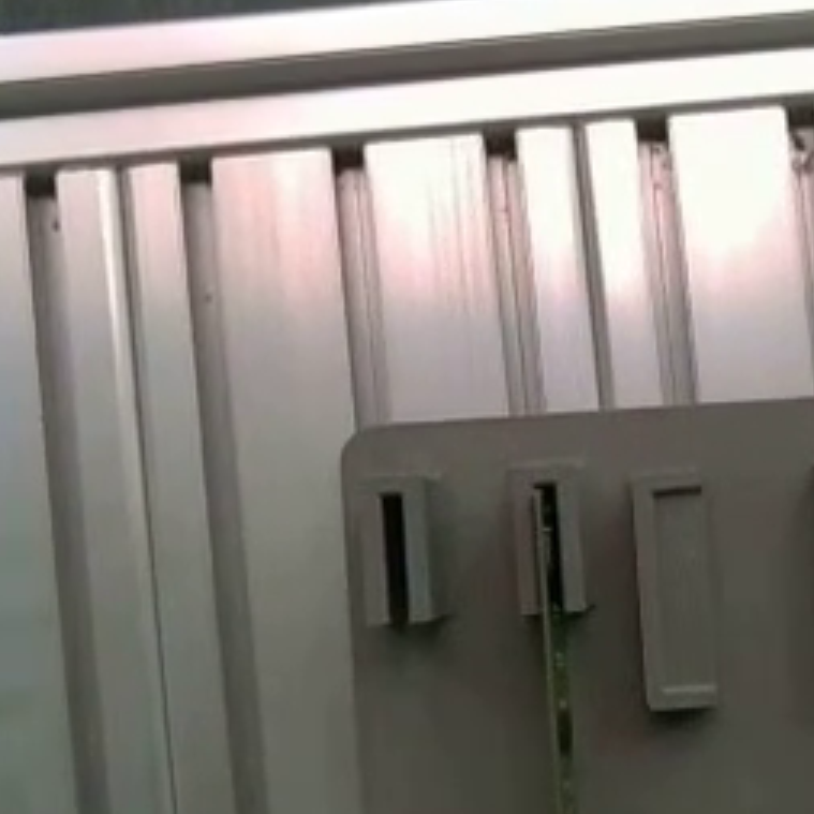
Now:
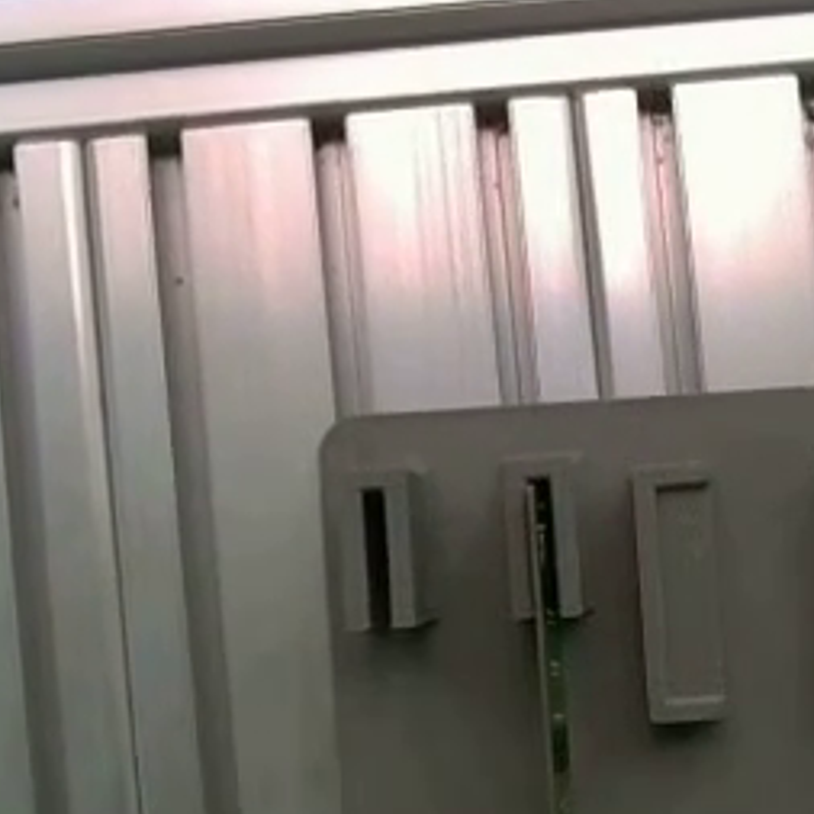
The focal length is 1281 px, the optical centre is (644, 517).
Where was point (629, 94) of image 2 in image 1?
[627, 125]
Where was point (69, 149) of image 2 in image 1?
[106, 176]
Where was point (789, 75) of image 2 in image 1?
[778, 107]
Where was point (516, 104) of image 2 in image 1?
[523, 134]
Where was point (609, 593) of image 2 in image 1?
[610, 590]
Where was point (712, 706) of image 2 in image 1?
[706, 694]
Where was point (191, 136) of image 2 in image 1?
[220, 164]
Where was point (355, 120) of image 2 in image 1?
[373, 149]
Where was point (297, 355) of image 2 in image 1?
[320, 368]
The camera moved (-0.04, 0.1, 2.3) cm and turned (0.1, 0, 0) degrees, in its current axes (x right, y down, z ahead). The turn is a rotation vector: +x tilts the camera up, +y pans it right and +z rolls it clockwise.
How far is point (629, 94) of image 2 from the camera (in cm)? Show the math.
In image 1: (627, 125)
Lens distortion: small
Corrected for the turn = (627, 125) rotated by (-0.1, 0, 0) degrees = (627, 127)
Shift in y = 127 - 94 = 33 px
Pixels from centre = 127 - 517 = -390 px
Depth = (focal length · move down - pixels from centre · move ahead) / shift = (1281 · 0.1 - (-390) · 2.3) / 33 = (128.1 - (-897)) / 33 = 1025.1 / 33 = 31.1 cm
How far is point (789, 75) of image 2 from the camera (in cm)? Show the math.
In image 1: (778, 107)
Lens distortion: small
Corrected for the turn = (778, 107) rotated by (-0.1, 0, 0) degrees = (778, 109)
Shift in y = 109 - 75 = 34 px
Pixels from centre = 109 - 517 = -408 px
Depth = (focal length · move down - pixels from centre · move ahead) / shift = (1281 · 0.1 - (-408) · 2.3) / 34 = (128.1 - (-938.4)) / 34 = 1066.5 / 34 = 31.4 cm
